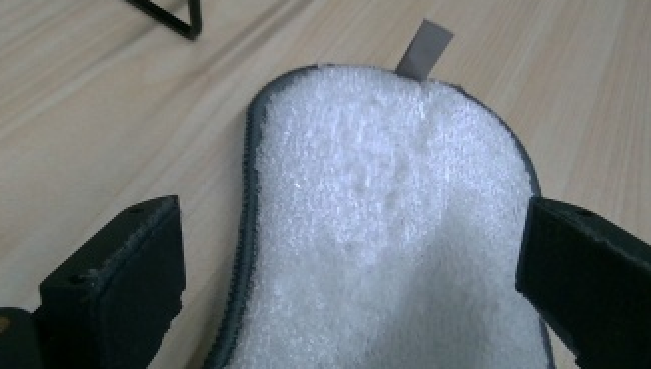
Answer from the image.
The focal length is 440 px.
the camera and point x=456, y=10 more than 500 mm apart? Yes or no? No
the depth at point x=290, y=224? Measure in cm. 12.7
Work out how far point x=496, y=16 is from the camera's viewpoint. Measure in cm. 20.3
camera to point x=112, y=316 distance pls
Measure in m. 0.062
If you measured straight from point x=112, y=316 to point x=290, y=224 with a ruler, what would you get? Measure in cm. 6.9
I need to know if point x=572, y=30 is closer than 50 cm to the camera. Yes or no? Yes
